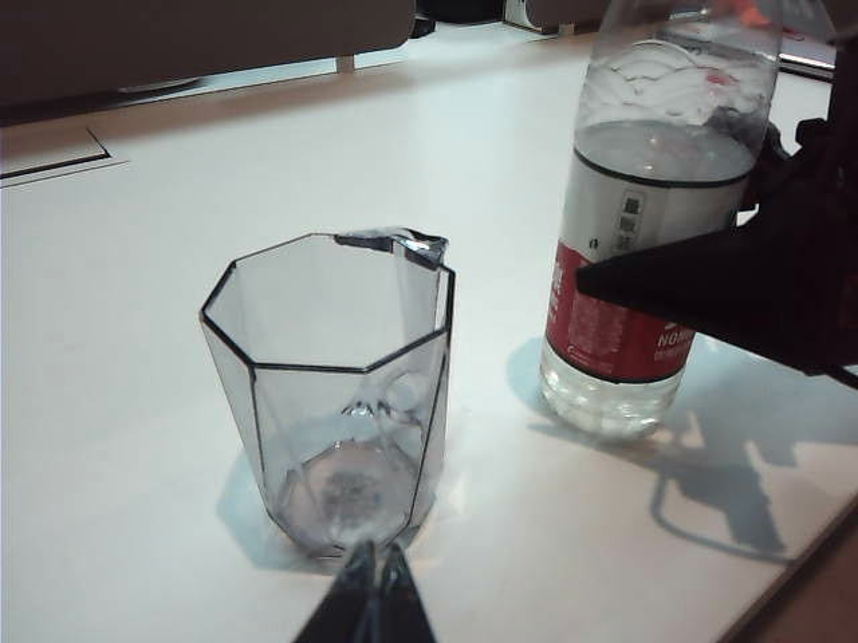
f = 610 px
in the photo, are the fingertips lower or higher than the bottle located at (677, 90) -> lower
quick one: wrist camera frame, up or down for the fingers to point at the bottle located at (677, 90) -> up
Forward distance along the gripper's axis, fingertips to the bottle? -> 5.6 inches
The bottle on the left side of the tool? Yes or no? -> no
